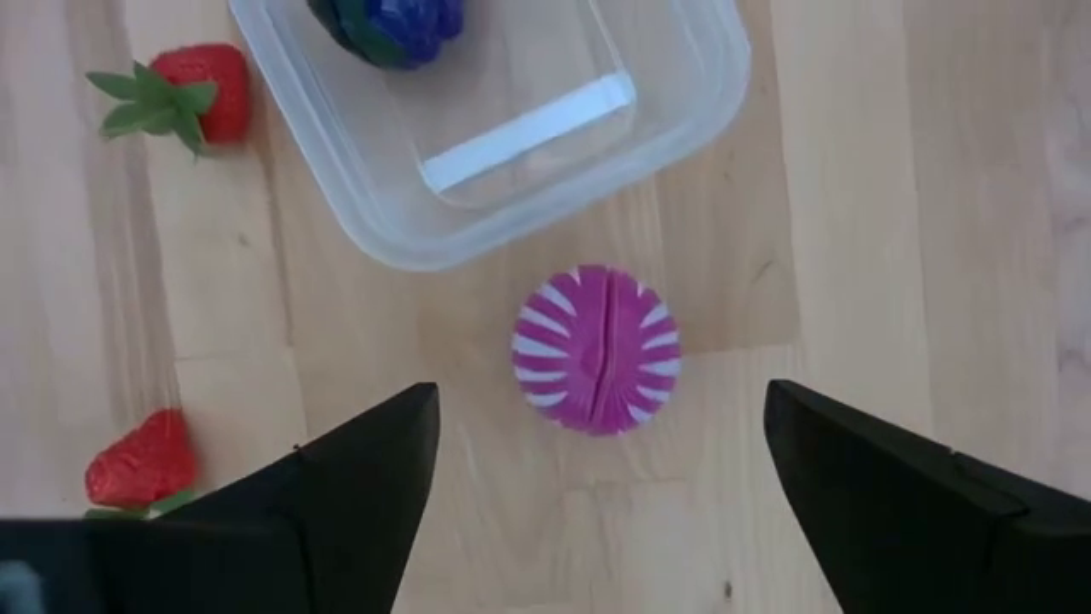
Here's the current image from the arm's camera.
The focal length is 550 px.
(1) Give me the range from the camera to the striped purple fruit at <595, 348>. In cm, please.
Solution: Approximately 16.1 centimetres.
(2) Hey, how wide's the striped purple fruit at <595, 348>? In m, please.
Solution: Approximately 0.053 metres.
